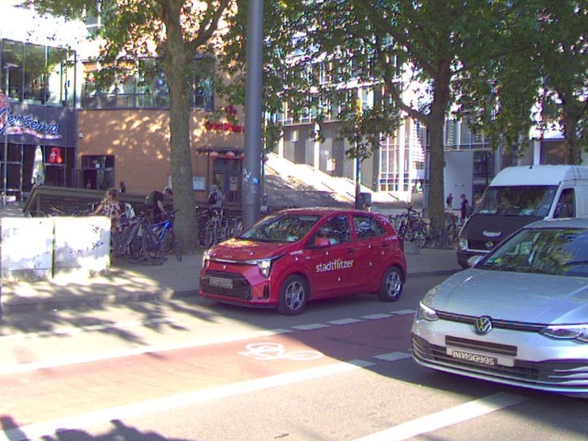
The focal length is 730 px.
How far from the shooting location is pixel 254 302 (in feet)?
33.3

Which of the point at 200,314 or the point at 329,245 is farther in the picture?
the point at 329,245

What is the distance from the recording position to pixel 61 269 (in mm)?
12029

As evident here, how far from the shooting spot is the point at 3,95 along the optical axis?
41.2 meters

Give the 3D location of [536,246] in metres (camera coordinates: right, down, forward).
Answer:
(2.52, 0.26, 8.17)

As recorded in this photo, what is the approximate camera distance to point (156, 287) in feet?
38.4

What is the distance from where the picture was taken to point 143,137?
44.1 meters

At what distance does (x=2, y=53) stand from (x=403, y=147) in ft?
131

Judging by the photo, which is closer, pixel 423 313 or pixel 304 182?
pixel 423 313

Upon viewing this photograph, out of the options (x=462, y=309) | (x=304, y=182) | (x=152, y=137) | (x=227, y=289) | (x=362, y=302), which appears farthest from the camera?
(x=304, y=182)

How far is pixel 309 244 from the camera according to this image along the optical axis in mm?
10773

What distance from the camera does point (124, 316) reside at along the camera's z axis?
30.6 ft

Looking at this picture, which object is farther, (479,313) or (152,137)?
(152,137)

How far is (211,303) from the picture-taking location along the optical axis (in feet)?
35.8

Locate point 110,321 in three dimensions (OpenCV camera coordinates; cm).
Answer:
(-229, 122, 887)

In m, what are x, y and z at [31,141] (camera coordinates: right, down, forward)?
(-16.06, -4.62, 42.64)

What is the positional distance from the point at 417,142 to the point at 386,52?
162 feet

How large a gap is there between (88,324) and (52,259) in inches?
143

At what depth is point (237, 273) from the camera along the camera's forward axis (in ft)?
33.6

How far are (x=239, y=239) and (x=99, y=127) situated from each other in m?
35.9

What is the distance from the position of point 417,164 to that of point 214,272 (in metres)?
65.5

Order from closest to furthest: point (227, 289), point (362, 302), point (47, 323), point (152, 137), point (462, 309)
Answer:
point (462, 309) < point (47, 323) < point (227, 289) < point (362, 302) < point (152, 137)

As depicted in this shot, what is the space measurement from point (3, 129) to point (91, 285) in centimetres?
3360
